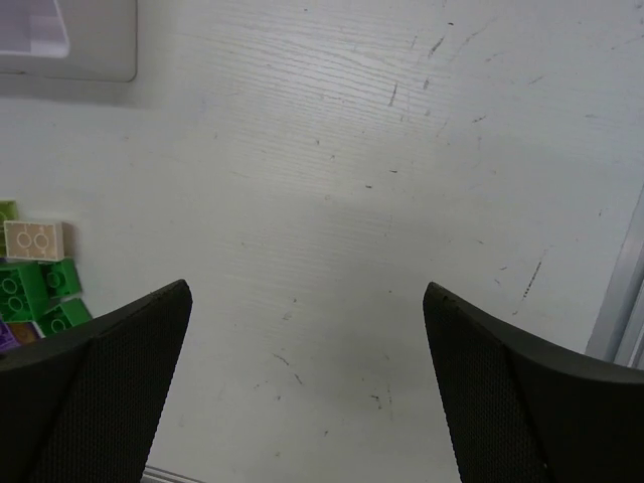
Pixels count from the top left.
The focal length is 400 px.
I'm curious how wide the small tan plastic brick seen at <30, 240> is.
1.2 inches
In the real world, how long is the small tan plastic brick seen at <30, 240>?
1.9 inches
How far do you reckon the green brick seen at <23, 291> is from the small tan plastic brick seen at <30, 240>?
1.7 inches
